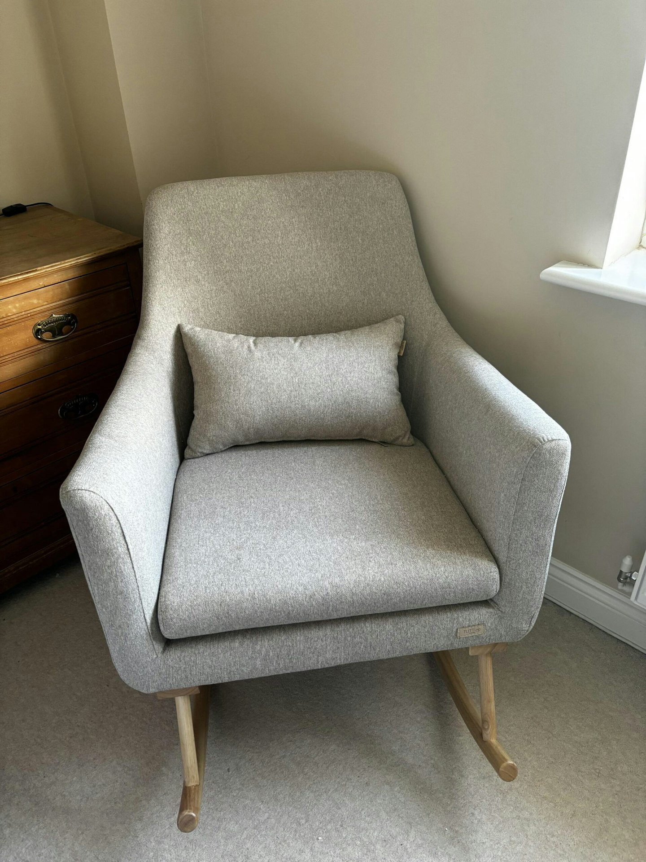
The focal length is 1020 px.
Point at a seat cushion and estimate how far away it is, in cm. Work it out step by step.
Location: (316, 536)
Opposite edges: (166, 547), (473, 528)
Apparent size = √((473 − 166)² + (547 − 528)²) = 308 px
Actual size ≈ 49.8 cm
Distance from the camera = focal length × actual size / apparent size = 1020 × 49.8 / 308 = 164.9 cm
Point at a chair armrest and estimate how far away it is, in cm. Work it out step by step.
Location: (128, 508)
Opposite edges: (120, 674), (138, 340)
Apparent size = √((138 − 120)² + (674 − 340)²) = 334 px
Actual size ≈ 51.1 cm
Distance from the camera = focal length × actual size / apparent size = 1020 × 51.1 / 334 = 156.1 cm
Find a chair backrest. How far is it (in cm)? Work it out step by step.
Location: (284, 258)
Opposite edges: (145, 253), (421, 266)
Apparent size = √((421 − 145)² + (266 − 253)²) = 276 px
Actual size ≈ 53.8 cm
Distance from the camera = focal length × actual size / apparent size = 1020 × 53.8 / 276 = 198.8 cm
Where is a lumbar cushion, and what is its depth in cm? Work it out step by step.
Location: (295, 387)
Opposite edges: (195, 390), (397, 384)
Apparent size = √((397 − 195)² + (390 − 384)²) = 202 px
Actual size ≈ 36.8 cm
Distance from the camera = focal length × actual size / apparent size = 1020 × 36.8 / 202 = 185.8 cm
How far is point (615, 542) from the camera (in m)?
1.979
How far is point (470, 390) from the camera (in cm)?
175.3
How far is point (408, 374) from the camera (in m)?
2.004
